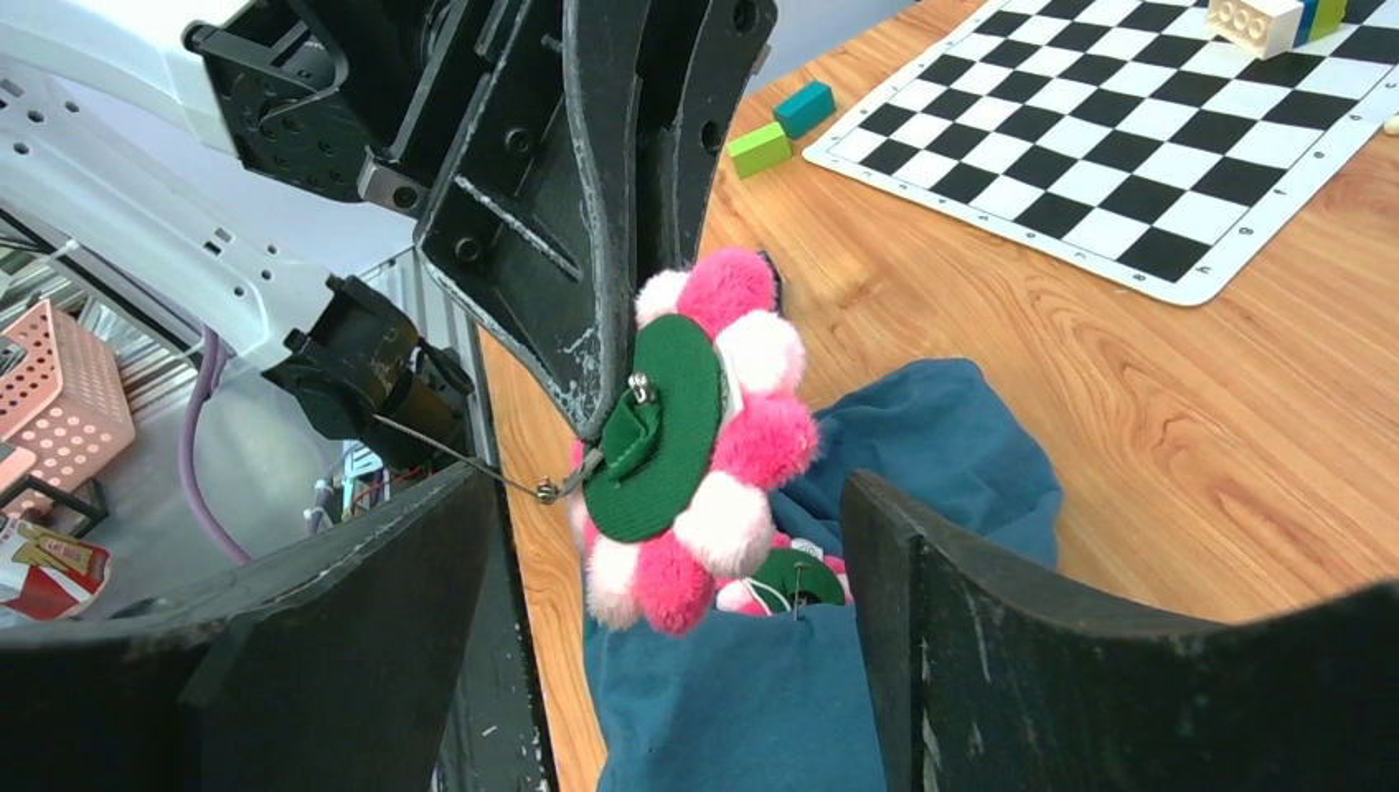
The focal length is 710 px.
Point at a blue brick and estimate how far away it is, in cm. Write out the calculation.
Pixel: (809, 106)
Edges: (782, 126), (830, 91)
Apparent size = √((830 − 782)² + (126 − 91)²) = 59 px
Actual size ≈ 5.4 cm
Distance = focal length × actual size / apparent size = 710 × 5.4 / 59 = 65.0 cm
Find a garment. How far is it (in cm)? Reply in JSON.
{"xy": [736, 713], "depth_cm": 23.4}
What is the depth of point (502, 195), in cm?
17.6
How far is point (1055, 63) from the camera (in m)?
0.570
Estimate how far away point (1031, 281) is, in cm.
44.9
